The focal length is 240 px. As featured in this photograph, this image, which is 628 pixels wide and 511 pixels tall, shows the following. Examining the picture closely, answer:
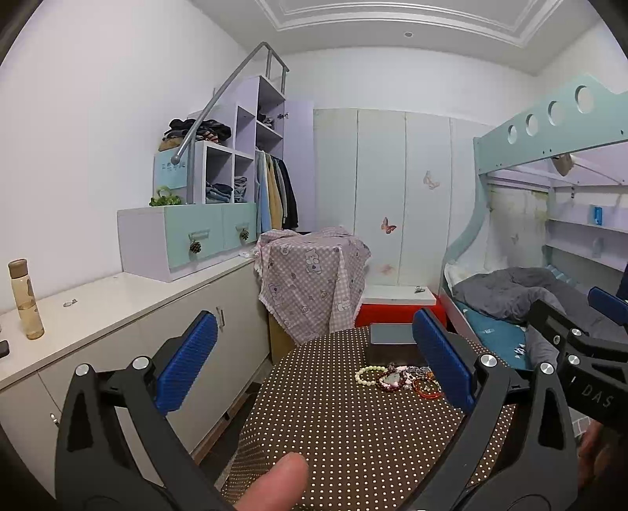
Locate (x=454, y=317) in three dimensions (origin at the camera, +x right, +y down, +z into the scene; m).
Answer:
(0.955, 0.510, 1.419)

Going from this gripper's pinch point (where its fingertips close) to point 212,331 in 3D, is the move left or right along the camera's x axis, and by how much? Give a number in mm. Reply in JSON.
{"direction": "left", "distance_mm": 49}

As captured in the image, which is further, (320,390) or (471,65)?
(471,65)

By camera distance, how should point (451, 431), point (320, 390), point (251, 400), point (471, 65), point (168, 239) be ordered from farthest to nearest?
point (471, 65), point (251, 400), point (168, 239), point (320, 390), point (451, 431)

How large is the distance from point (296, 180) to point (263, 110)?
70.5 centimetres

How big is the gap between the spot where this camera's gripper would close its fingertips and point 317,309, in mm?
1202

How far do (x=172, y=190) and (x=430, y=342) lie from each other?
121.5cm

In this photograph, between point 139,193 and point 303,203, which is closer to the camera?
point 139,193

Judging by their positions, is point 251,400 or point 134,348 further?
point 251,400

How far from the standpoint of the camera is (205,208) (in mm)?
994

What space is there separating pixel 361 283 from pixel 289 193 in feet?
2.785

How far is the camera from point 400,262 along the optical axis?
1.903 m

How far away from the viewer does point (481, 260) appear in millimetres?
1719

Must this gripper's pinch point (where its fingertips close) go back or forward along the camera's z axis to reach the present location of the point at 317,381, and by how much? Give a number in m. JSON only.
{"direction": "forward", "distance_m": 0.305}

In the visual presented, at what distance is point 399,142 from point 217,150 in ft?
4.562

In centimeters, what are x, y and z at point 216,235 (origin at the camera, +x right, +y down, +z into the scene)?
(-46.9, -3.8, 109.0)

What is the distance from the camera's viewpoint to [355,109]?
70.35 inches

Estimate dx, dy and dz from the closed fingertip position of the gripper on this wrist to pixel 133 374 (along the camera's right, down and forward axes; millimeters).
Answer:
(-61, 9, -75)

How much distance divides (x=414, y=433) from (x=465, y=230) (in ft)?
6.059

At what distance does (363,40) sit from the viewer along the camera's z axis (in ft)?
5.269

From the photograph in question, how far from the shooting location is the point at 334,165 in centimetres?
190.0

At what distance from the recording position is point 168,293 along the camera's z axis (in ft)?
2.315

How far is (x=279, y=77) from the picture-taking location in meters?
1.819

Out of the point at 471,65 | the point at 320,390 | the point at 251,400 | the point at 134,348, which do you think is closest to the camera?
the point at 320,390

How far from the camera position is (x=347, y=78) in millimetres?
1760

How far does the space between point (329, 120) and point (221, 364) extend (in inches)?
74.60

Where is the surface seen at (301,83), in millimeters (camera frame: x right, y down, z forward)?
(-129, -1440, 1851)
